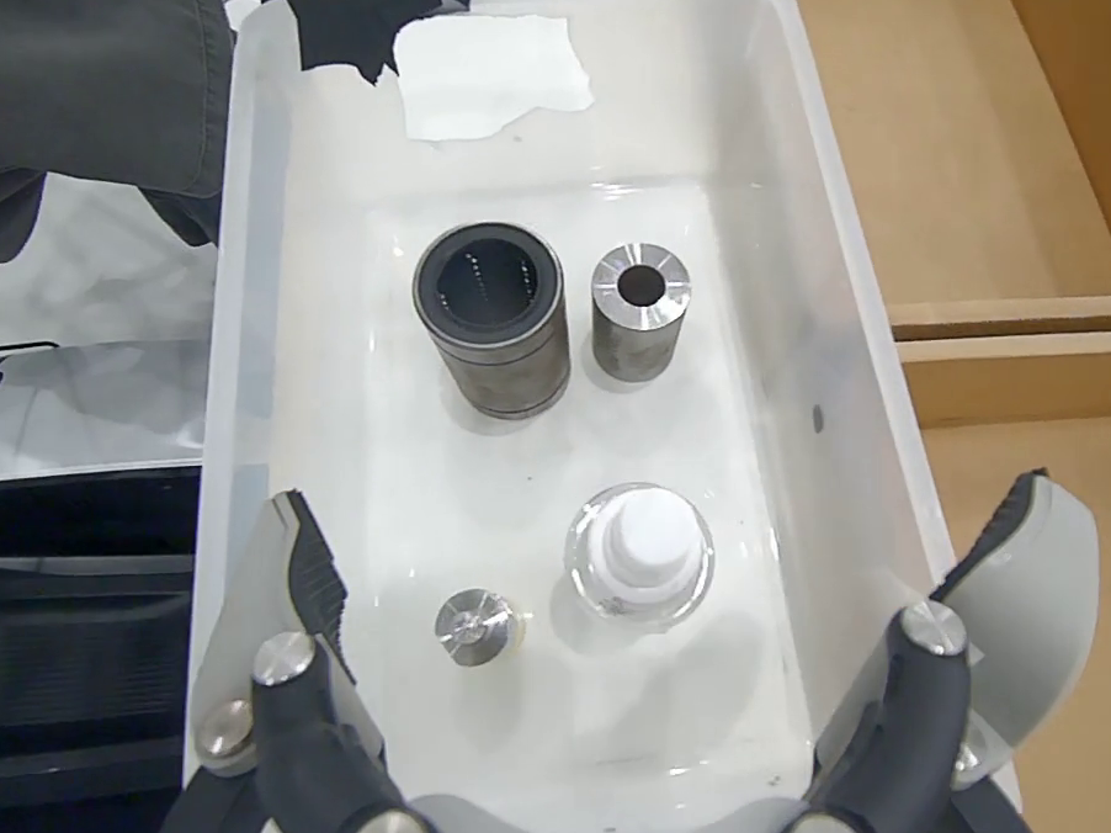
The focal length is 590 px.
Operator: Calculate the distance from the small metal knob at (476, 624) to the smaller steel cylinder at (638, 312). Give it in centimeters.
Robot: 12.4
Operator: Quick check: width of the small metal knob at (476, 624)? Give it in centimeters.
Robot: 2.4
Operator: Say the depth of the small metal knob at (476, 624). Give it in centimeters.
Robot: 19.1
